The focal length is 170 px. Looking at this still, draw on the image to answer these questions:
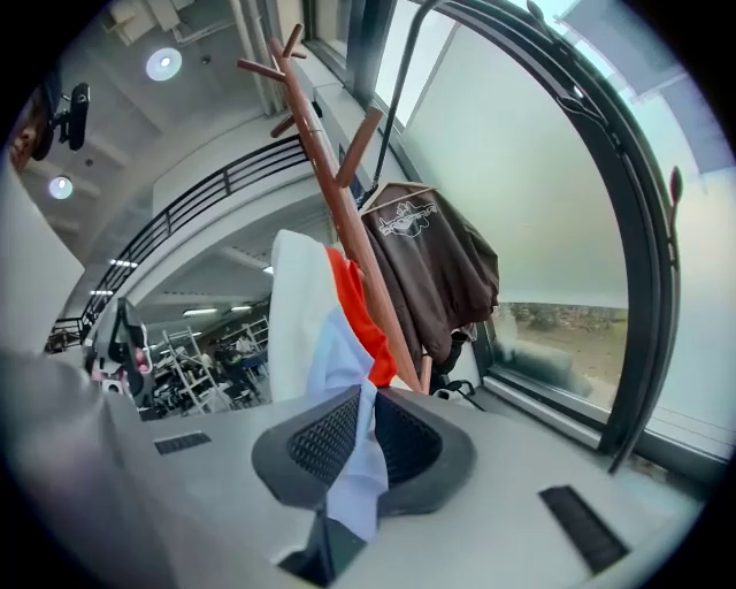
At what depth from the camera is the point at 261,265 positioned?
3584mm

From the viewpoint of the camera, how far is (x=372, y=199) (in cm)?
70.5

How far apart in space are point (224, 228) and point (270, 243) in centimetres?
136.7

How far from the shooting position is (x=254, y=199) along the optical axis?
1.82 metres

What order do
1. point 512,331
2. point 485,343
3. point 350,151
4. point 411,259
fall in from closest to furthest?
point 350,151 → point 411,259 → point 512,331 → point 485,343

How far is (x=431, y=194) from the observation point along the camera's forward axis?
747 millimetres

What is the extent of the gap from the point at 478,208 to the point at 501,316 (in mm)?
702

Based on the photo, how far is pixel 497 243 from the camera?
28.84 inches

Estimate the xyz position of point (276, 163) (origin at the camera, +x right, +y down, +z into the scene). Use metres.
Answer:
(-1.369, -2.059, 2.039)

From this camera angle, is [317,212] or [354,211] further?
[317,212]

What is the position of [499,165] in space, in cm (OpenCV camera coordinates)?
(56.2, -57.6, 51.8)

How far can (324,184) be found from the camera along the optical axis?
0.18 m

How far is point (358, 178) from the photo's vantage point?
3.704ft

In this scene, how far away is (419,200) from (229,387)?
13.171ft

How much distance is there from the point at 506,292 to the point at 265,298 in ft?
19.89

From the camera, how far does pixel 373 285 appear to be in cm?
17.0

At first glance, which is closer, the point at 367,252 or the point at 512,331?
the point at 367,252

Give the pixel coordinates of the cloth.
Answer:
(303, 300)
